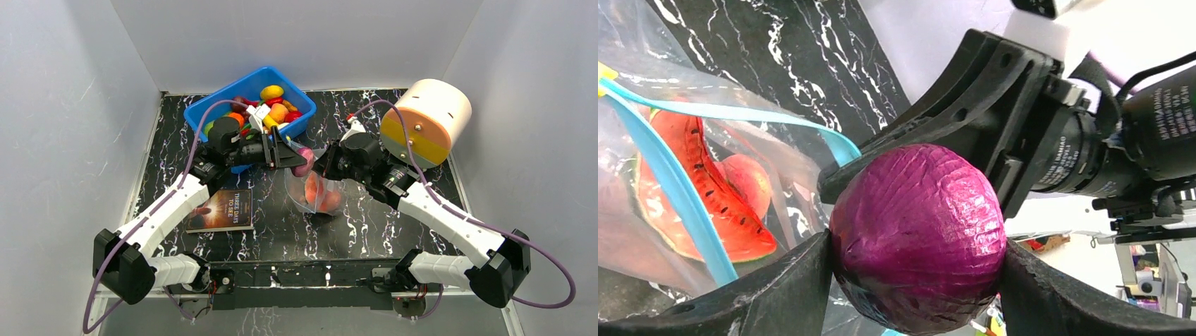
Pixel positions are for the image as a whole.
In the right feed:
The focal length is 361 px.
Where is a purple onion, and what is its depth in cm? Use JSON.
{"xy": [918, 234], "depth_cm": 11.5}
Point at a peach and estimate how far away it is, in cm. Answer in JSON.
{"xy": [747, 180], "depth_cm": 32.0}
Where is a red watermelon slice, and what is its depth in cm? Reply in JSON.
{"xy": [723, 204], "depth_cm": 29.2}
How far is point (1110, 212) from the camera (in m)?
0.275
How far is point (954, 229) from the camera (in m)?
0.116
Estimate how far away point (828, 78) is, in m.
0.532
